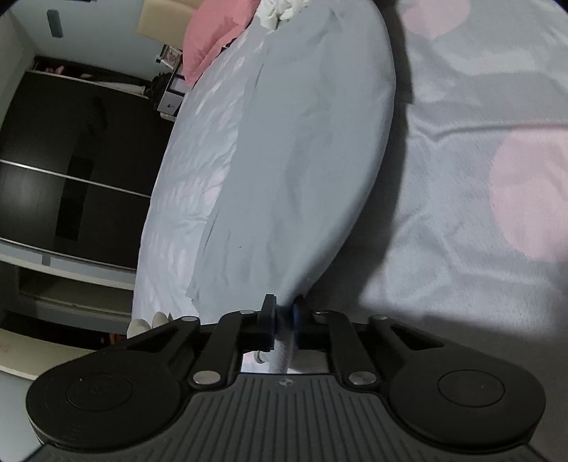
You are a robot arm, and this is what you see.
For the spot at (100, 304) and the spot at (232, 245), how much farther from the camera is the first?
2.470m
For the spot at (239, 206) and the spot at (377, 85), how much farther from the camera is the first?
0.143m
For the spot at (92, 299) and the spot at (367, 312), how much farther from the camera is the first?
2.550m
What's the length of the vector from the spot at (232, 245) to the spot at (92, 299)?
3.545m
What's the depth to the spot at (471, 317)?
0.102m
